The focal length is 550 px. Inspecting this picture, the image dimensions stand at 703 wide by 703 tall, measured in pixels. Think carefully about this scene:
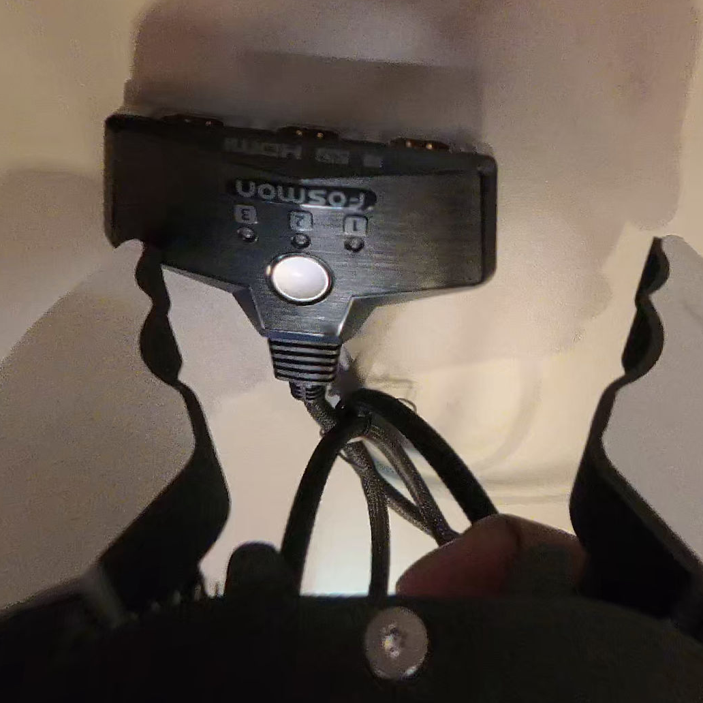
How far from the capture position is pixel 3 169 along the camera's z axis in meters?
0.15

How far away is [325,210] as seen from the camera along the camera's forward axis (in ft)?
0.40

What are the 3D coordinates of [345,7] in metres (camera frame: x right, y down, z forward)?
(-0.001, -0.076, 0.110)

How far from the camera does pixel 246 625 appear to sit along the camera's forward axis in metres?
0.06

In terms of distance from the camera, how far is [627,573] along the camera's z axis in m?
0.07

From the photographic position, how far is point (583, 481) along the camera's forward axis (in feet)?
0.24

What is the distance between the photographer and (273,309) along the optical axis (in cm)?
13.9

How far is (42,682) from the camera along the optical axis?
5.7 centimetres

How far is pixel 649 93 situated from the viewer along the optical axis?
4.65 inches

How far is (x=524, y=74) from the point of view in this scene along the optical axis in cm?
11.7
